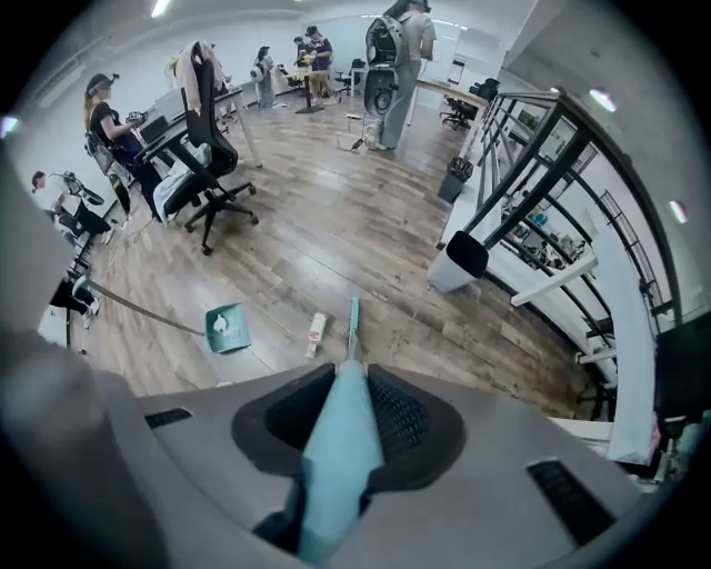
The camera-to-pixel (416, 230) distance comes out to 1066 mm.
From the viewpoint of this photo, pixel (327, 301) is 857 mm away.
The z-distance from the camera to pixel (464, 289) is 910 mm.
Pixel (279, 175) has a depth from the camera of 1285 mm.
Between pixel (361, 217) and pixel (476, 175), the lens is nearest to pixel (361, 217).
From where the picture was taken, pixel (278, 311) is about 825 mm away.
